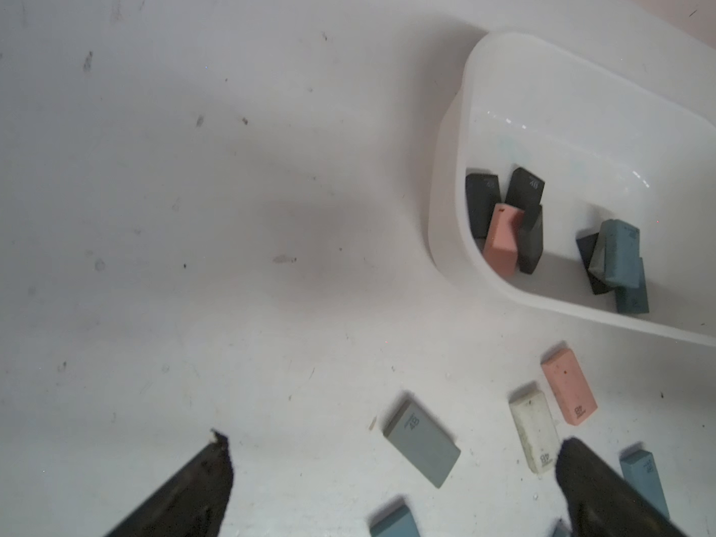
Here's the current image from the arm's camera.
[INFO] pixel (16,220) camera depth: 18.7 cm
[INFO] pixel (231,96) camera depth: 22.2 cm
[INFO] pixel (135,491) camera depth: 17.9 cm
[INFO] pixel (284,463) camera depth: 19.4 cm
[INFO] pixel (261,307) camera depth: 20.5 cm
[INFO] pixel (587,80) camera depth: 22.2 cm
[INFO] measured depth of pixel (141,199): 20.1 cm
